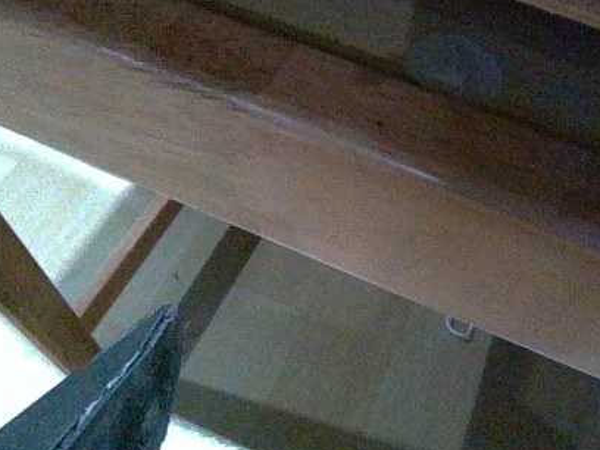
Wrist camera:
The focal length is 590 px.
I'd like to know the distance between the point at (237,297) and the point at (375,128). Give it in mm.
717 mm
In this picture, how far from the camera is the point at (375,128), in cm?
9.7 cm
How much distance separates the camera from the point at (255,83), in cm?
10.2 cm
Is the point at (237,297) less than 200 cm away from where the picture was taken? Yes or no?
Yes
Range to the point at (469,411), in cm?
72.3 cm
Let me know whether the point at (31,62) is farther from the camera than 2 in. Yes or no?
Yes
